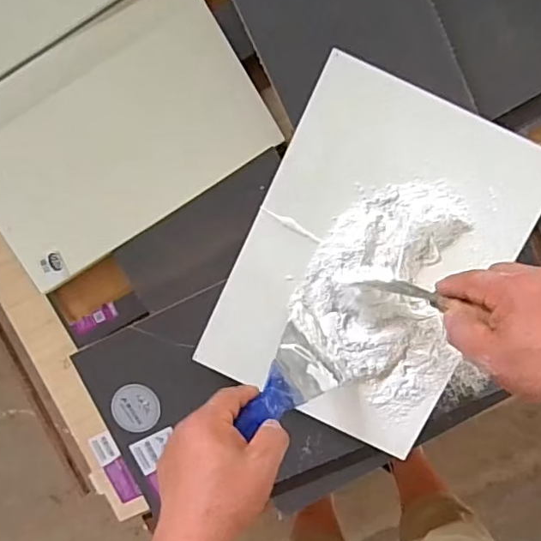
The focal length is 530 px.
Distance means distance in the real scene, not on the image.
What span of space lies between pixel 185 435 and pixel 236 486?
52 millimetres

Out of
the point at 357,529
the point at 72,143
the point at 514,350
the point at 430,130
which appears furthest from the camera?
the point at 357,529

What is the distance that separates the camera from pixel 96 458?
27.43 inches

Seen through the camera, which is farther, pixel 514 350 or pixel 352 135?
pixel 352 135

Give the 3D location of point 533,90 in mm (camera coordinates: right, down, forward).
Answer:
(295, -199, 622)

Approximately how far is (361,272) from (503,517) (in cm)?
94.2

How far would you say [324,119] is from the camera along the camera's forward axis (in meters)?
0.570

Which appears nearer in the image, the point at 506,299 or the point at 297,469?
the point at 506,299

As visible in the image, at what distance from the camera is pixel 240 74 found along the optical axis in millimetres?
640

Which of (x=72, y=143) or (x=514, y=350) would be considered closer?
(x=514, y=350)

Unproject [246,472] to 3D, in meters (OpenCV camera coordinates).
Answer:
(-0.017, 0.143, 0.365)

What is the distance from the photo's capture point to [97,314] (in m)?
0.666

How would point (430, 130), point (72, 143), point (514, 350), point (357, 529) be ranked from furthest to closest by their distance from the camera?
point (357, 529) → point (72, 143) → point (430, 130) → point (514, 350)

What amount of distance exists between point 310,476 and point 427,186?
362 mm

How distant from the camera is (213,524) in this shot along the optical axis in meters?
0.344

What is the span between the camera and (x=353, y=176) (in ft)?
1.887

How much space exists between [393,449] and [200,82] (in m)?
0.470

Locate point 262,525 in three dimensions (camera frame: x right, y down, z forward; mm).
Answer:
(-18, 597, 1194)

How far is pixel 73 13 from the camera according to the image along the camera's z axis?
0.671 metres

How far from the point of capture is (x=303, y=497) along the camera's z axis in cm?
64.3

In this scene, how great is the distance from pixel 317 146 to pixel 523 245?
239 millimetres

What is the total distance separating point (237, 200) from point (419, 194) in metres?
0.213

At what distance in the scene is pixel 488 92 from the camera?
637mm
